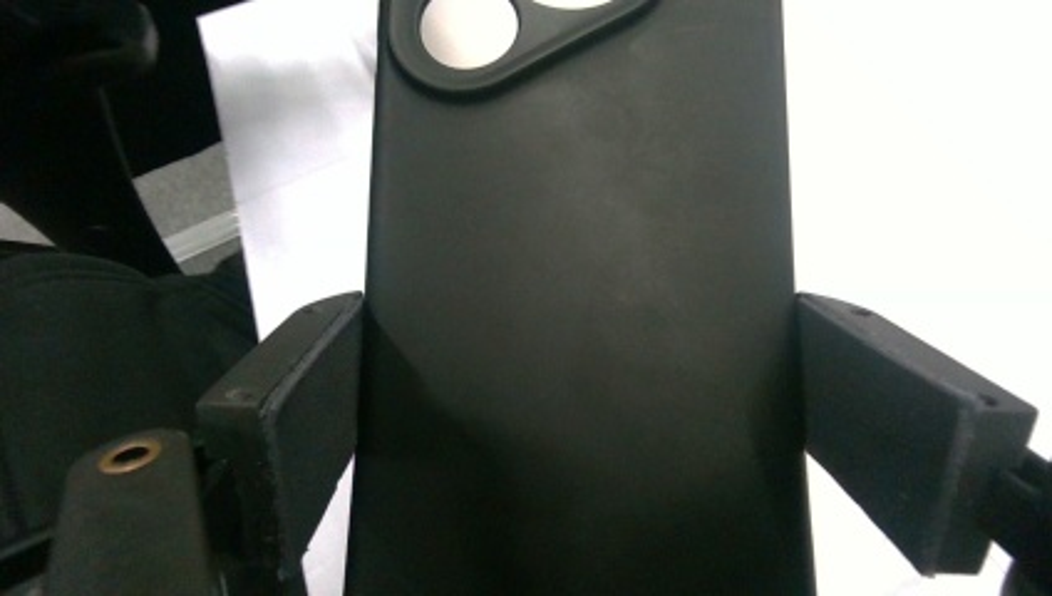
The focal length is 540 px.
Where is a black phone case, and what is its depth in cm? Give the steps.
Position in the image: (581, 418)
Opposite edges: (368, 298), (792, 298)
Span in the image = 792 - 368 = 424 px
Real span ≈ 6.6 cm
Distance = focal length * real span / span in the image = 540 * 6.6 / 424 = 8.4 cm
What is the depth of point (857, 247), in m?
0.237
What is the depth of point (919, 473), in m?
0.065
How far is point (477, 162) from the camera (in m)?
0.088
